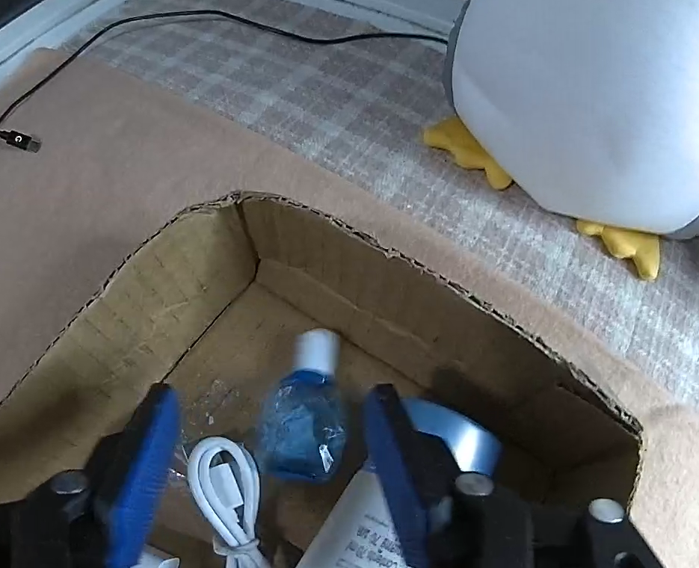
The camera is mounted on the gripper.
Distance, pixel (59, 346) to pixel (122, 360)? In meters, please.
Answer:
0.030 meters
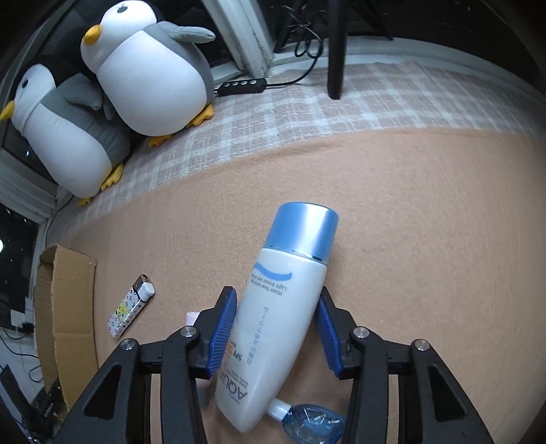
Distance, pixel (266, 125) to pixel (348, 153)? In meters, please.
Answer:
0.089 meters
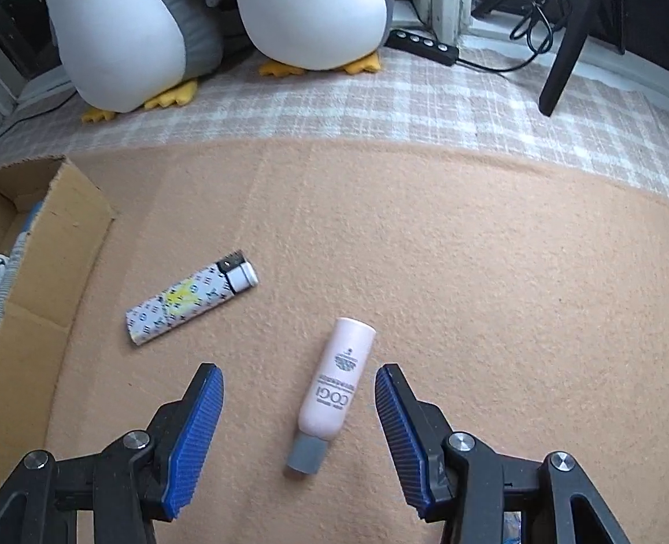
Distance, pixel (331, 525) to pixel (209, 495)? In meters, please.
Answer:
0.063 meters
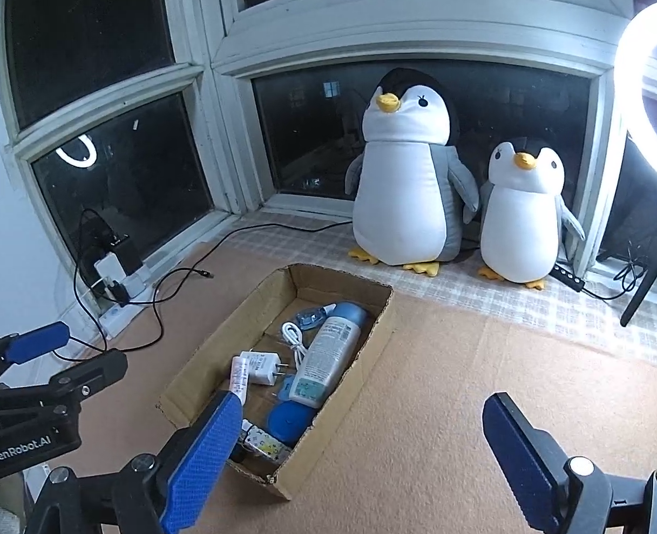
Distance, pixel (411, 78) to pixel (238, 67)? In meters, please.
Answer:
0.360 meters
